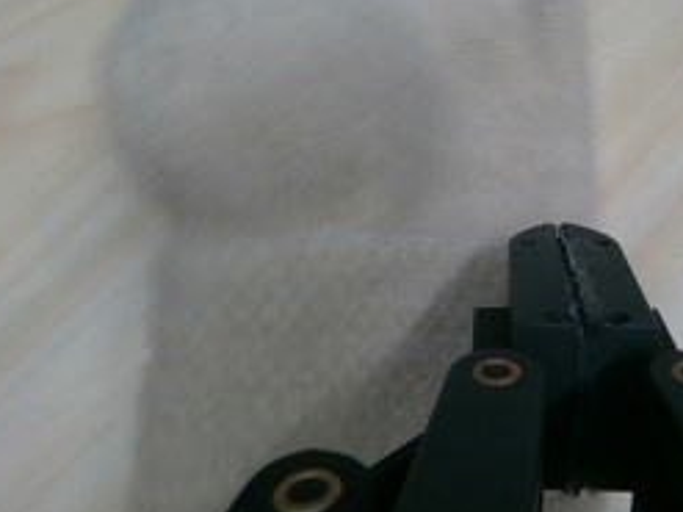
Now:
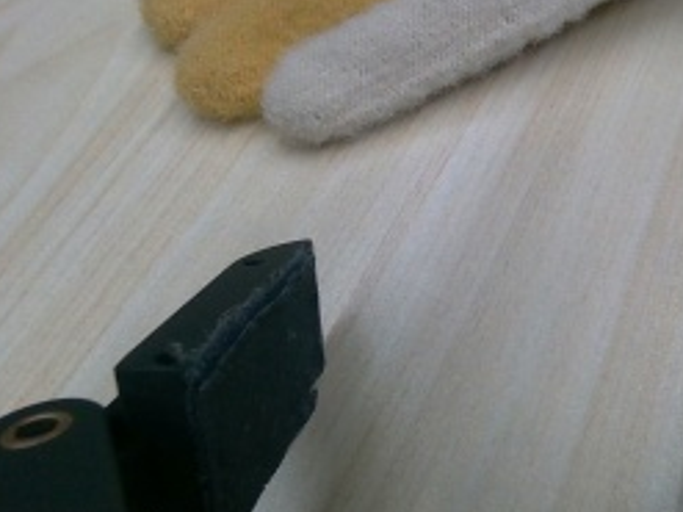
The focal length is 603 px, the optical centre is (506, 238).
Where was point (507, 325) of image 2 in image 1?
hidden
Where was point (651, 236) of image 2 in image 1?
out of view
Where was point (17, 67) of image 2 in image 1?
out of view
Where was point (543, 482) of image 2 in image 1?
out of view
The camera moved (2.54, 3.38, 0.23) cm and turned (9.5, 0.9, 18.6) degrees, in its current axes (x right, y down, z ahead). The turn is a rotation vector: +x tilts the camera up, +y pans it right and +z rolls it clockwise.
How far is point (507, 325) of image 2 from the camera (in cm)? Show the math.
Match in image 1: hidden, so can't triangulate
Estimated depth: about 10.7 cm
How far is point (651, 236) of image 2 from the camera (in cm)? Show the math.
Match in image 1: out of view, so can't triangulate
Estimated depth: about 11.6 cm
